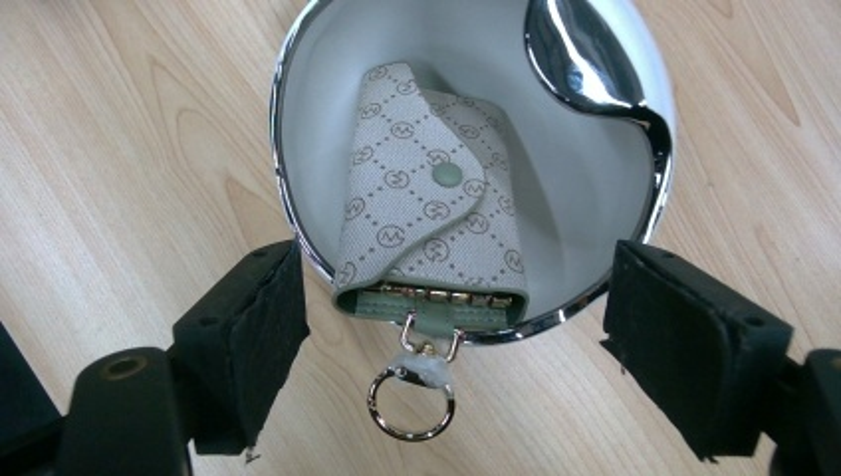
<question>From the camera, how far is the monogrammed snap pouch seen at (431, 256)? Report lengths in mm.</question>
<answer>Approximately 137 mm.</answer>
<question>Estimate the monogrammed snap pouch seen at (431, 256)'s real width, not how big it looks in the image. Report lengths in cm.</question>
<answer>Around 6.0 cm across.</answer>
